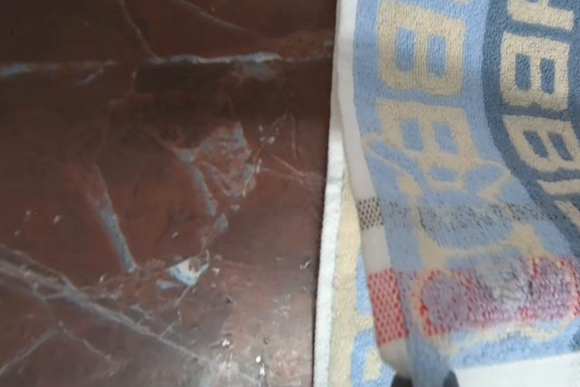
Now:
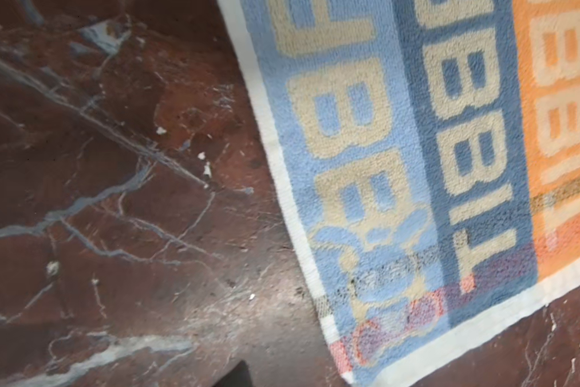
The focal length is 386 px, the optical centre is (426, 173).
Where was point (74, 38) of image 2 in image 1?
[161, 277]
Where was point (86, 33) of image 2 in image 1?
[171, 271]
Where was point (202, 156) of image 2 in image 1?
[258, 359]
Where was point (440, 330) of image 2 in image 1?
out of view
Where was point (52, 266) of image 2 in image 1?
out of view
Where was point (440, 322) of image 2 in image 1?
out of view
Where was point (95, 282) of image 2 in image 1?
out of view
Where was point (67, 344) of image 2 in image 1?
out of view
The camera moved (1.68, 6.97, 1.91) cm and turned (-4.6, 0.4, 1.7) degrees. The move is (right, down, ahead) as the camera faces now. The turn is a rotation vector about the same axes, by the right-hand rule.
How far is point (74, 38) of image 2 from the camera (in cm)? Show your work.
Same point in image 1: (161, 277)
Lens distortion: small, but non-square pixels can throw off triangulation
Depth ≈ 12.8 cm
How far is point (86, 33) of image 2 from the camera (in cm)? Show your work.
Same point in image 1: (171, 271)
Lens distortion: small, but non-square pixels can throw off triangulation
Depth ≈ 12.9 cm
